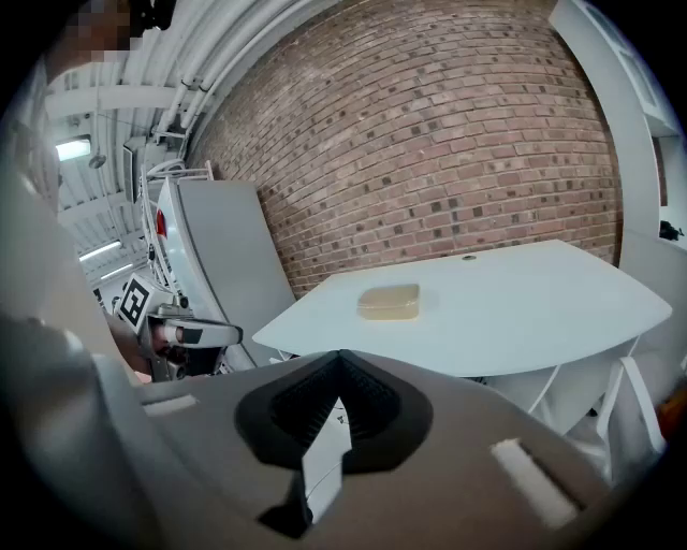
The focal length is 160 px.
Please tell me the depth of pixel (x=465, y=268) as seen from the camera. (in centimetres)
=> 50.5
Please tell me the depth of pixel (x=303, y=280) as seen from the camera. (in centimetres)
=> 112.0
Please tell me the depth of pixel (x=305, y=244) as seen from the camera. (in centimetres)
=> 100.0
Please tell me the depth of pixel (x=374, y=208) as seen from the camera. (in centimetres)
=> 75.1
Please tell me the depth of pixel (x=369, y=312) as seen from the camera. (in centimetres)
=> 40.9
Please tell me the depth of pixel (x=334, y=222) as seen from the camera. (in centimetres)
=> 86.6
